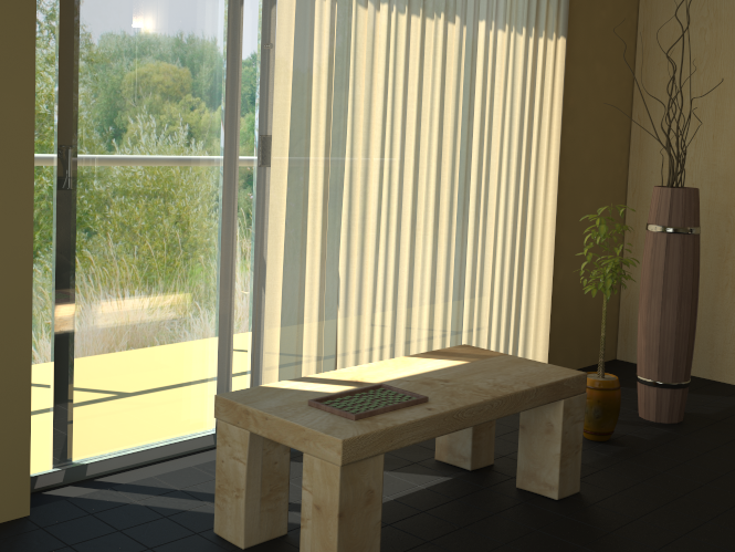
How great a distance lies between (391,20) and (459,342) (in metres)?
1.39

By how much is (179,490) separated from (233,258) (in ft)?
2.74

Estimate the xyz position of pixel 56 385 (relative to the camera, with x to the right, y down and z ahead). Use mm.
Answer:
(-973, 341, 3103)

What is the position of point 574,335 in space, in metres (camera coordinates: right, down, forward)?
(1.03, 0.30, 4.92)

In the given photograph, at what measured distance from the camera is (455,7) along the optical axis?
388cm

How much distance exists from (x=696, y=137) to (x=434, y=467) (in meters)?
2.37

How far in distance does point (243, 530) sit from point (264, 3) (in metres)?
1.84

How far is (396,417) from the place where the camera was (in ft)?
8.65

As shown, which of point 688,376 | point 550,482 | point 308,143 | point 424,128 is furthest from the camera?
point 688,376

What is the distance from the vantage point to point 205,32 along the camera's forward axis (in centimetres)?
331

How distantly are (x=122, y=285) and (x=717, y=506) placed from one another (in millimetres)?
2057

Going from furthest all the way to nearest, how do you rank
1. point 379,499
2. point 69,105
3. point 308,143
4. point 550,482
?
point 308,143 → point 550,482 → point 69,105 → point 379,499

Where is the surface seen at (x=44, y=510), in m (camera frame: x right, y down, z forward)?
(-0.95, 0.69, 2.95)

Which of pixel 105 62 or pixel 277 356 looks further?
pixel 277 356

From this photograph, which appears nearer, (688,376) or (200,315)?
(200,315)

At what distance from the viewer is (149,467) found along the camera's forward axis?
3346 mm

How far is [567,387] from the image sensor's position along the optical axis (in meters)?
3.14

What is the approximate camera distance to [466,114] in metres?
4.05

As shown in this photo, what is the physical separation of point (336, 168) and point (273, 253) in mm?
412

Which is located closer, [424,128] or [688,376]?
[424,128]

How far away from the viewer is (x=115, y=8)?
3.05 metres

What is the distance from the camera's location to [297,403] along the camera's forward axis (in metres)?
2.73

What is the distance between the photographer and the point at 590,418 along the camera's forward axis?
379cm
